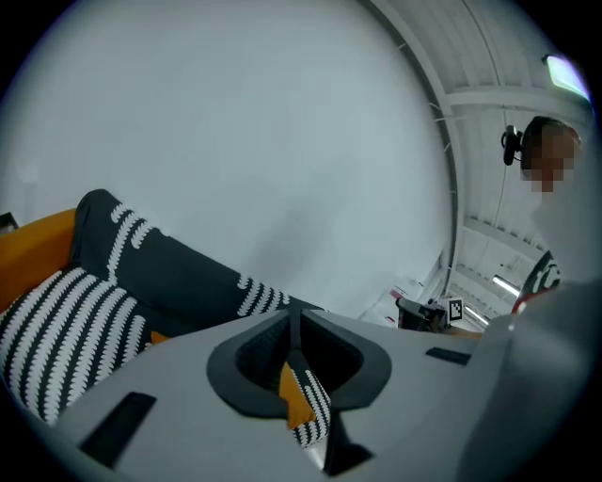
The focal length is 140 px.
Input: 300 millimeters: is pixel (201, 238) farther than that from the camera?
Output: Yes.
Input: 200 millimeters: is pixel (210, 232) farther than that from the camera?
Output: Yes.
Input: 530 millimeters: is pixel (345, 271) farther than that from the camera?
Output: Yes.
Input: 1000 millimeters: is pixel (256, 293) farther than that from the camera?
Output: No.
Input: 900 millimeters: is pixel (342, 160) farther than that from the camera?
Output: No.
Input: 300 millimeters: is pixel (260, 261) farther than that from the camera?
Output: Yes.
